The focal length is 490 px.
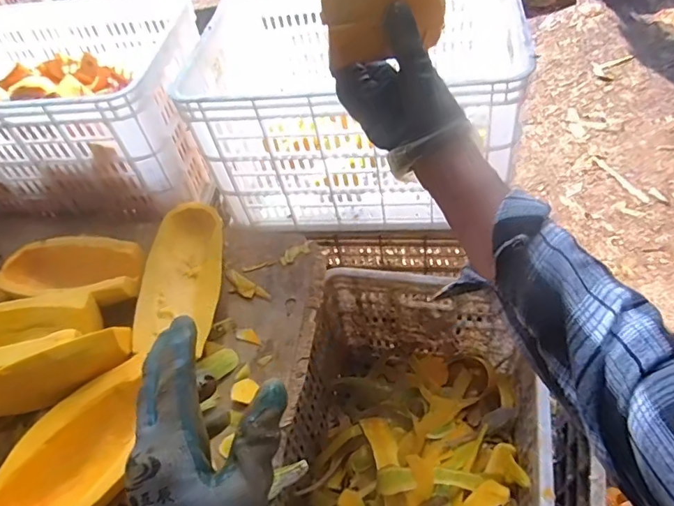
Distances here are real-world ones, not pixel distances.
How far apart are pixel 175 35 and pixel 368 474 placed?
78.8 cm

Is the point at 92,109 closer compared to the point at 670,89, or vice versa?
the point at 92,109

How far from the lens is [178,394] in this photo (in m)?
0.291

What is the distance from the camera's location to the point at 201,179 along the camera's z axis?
0.942 metres

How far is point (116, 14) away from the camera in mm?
976

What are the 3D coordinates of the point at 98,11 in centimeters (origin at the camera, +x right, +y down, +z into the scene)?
(-47.1, -47.9, 98.3)

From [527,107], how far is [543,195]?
40.7 cm

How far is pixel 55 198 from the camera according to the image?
2.908ft

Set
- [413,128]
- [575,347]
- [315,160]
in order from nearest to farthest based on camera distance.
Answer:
[575,347], [413,128], [315,160]

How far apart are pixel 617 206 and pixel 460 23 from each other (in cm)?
62.8

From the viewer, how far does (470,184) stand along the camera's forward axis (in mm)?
413

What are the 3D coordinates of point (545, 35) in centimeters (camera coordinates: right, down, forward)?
(77.6, -80.7, 178.7)

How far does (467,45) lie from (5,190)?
86.5cm

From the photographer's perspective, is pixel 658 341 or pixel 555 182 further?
pixel 555 182

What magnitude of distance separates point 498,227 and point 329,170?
429 mm

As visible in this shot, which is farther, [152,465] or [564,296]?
[564,296]

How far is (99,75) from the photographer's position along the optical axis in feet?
3.191

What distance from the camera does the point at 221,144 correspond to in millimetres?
763

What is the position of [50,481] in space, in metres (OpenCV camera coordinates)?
(-0.314, 0.251, 0.550)

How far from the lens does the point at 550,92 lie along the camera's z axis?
1546mm

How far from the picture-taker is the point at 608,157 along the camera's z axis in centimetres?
132.9

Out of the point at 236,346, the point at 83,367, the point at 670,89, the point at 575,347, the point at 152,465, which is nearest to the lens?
the point at 152,465

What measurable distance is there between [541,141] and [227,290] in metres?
1.077
